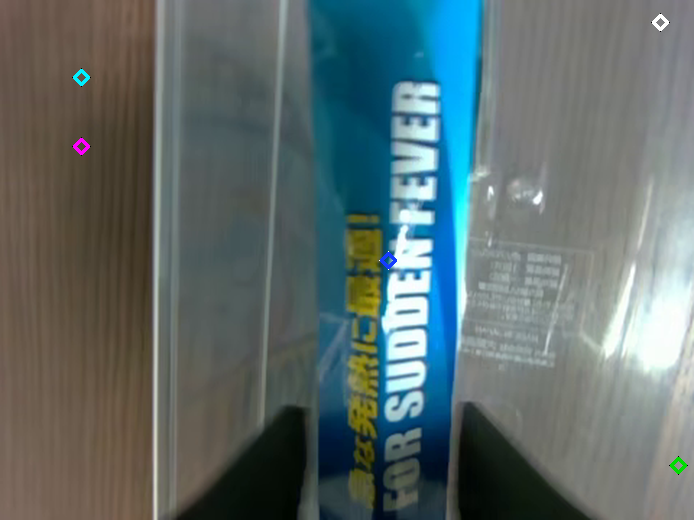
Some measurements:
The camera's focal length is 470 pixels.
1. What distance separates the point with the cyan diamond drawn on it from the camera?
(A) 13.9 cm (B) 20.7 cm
(B)
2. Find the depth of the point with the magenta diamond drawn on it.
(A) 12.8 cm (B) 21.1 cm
(B)
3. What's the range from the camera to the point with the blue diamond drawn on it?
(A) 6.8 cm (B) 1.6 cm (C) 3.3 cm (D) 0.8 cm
(A)
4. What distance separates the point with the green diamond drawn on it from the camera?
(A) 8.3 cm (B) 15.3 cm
(B)
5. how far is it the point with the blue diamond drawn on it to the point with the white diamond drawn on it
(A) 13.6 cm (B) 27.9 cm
(A)
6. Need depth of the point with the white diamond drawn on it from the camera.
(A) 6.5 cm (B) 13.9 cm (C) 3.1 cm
(B)
